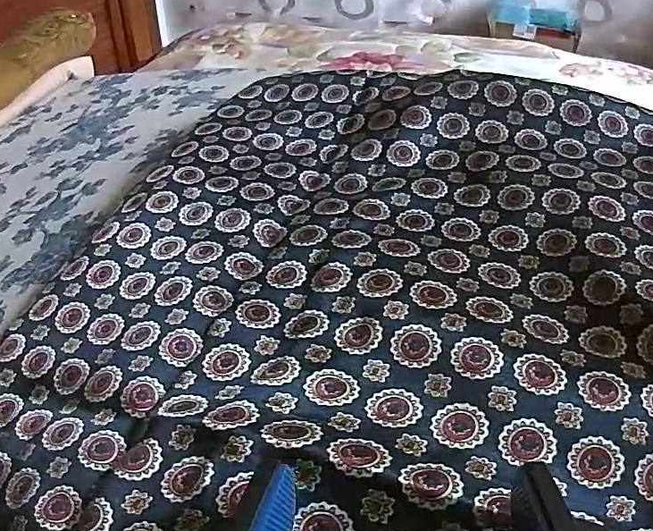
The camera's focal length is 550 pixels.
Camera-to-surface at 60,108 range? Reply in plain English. Estimated at 46.8 centimetres.
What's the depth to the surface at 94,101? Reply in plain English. I'd estimate 47.0 centimetres.
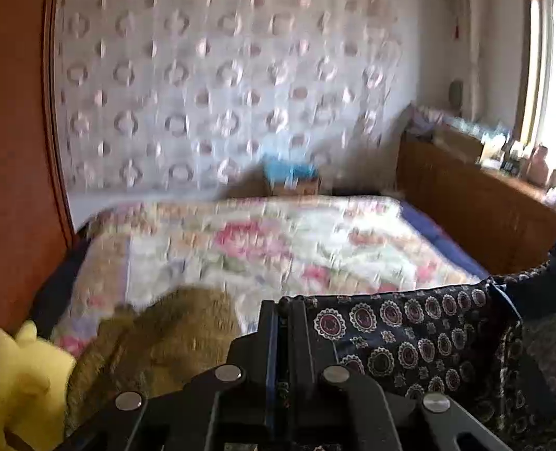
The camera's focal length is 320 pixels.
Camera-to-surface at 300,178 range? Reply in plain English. Estimated at 195.3 centimetres.
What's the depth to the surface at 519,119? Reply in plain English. I'd estimate 155.1 centimetres.
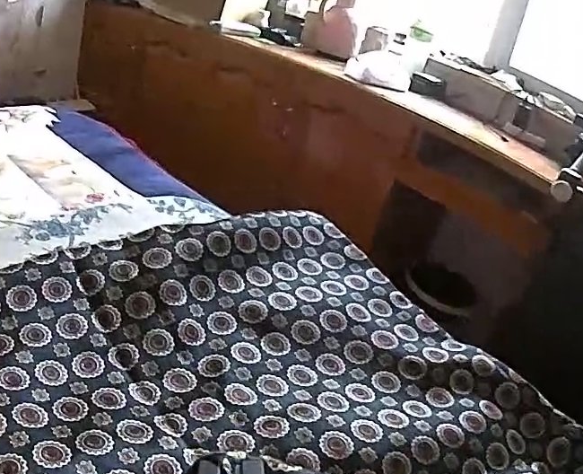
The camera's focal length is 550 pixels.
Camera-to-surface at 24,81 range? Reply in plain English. Estimated at 196.4 centimetres.
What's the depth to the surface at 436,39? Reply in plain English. I'd estimate 170.5 centimetres.
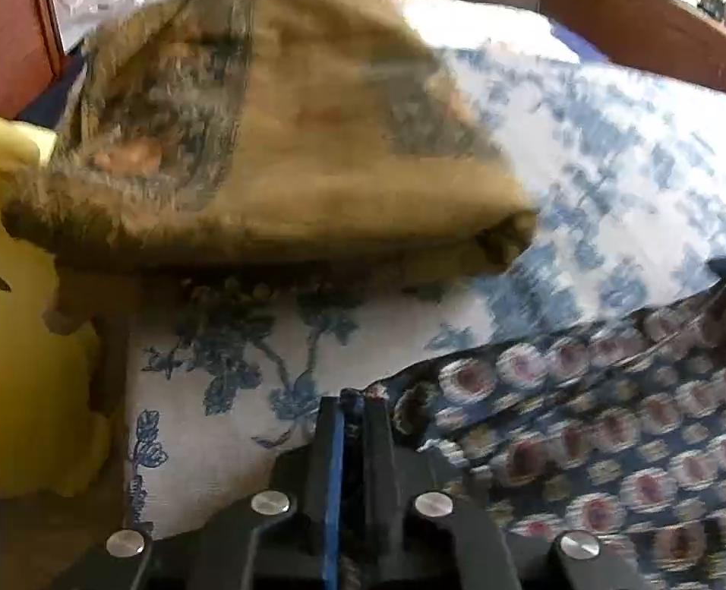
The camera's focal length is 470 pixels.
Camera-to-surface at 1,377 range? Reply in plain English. Estimated at 25.5 centimetres.
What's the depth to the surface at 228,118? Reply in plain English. I'd estimate 17.1 centimetres.
